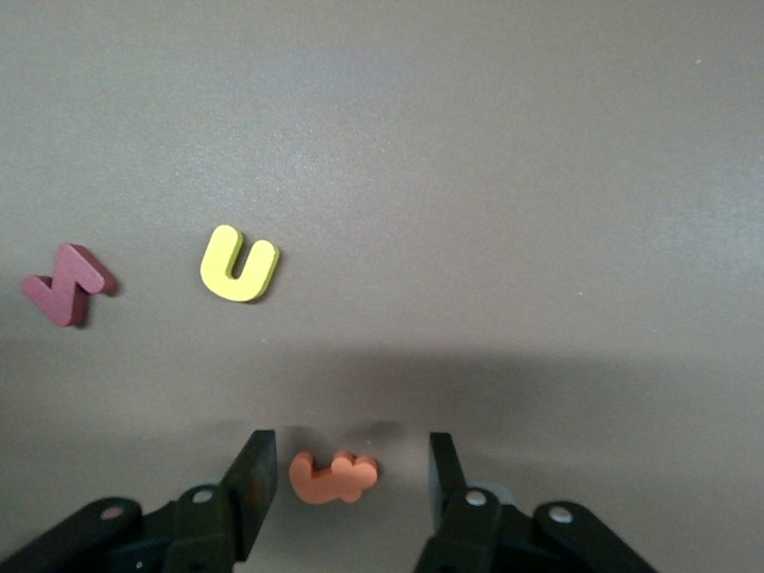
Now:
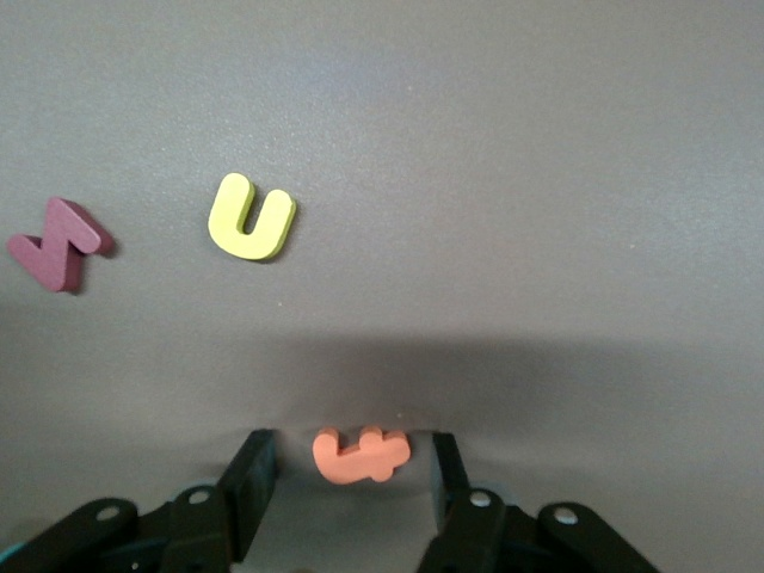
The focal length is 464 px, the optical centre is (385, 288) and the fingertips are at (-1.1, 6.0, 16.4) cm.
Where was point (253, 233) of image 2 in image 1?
[241, 277]
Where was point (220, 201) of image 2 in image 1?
[211, 249]
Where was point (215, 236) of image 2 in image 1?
[206, 281]
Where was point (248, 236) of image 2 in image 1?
[236, 281]
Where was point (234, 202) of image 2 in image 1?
[224, 251]
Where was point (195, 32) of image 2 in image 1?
[193, 98]
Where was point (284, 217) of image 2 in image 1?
[268, 265]
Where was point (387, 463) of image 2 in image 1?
[357, 486]
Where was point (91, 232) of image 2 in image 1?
[96, 274]
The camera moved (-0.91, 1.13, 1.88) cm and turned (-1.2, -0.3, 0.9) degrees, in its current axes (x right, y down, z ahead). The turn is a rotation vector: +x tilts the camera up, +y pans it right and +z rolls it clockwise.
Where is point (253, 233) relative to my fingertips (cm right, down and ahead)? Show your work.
Same point in image 1: (241, 277)
Lens distortion: small
Without the rotation = (241, 277) rotated by (1.2, 0.3, -0.9) degrees = (243, 270)
Parallax in y = 270 - 233 = 37 px
Pixels from centre = 270 - 288 = -18 px
Depth = (focal length × move down - pixels from centre × move ahead) / parallax = (464 × 1.13 - (-18) × 1.88) / 37 = (524.32 - (-33.84)) / 37 = 558.16 / 37 = 15.1 cm
Right of the camera = (x - centre x) × depth / focal length = (253 - 385) × 15.1 / 464 = -4.3 cm
Down from the camera = (y - centre y) × depth / focal length = (233 - 288) × 15.1 / 464 = -1.8 cm
Offset = (right, down, depth) - fingertips = (-4.3, -1.8, 15.1) - (-1.1, 6.0, 16.4) = (-3.2, -7.8, -1.3) cm
Between the fingers? no
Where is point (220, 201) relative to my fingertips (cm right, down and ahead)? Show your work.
Same point in image 1: (211, 249)
Lens distortion: small
Without the rotation = (211, 249) rotated by (1.2, 0.3, -0.9) degrees = (213, 242)
Parallax in y = 242 - 201 = 41 px
Pixels from centre = 242 - 288 = -46 px
Depth = (focal length × move down - pixels from centre × move ahead) / parallax = (464 × 1.13 - (-46) × 1.88) / 41 = (524.32 - (-86.48)) / 41 = 610.8 / 41 = 14.9 cm
Right of the camera = (x - centre x) × depth / focal length = (220 - 385) × 14.9 / 464 = -5.3 cm
Down from the camera = (y - centre y) × depth / focal length = (201 - 288) × 14.9 / 464 = -2.8 cm
Offset = (right, down, depth) - fingertips = (-5.3, -2.8, 14.9) - (-1.1, 6.0, 16.4) = (-4.2, -8.8, -1.5) cm
Between the fingers? no
